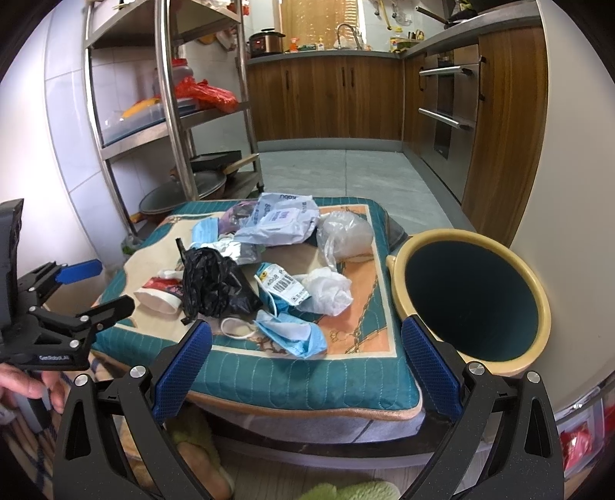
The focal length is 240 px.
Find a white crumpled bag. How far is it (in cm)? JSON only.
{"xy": [326, 290], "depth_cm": 26.4}
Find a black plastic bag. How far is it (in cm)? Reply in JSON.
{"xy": [215, 285], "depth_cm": 25.9}
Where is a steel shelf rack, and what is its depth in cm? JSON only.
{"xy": [173, 115], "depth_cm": 43.2}
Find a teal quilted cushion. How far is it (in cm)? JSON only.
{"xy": [307, 381], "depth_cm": 21.5}
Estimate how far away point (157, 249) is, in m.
0.427
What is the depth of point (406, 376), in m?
0.217
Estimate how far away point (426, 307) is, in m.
0.420
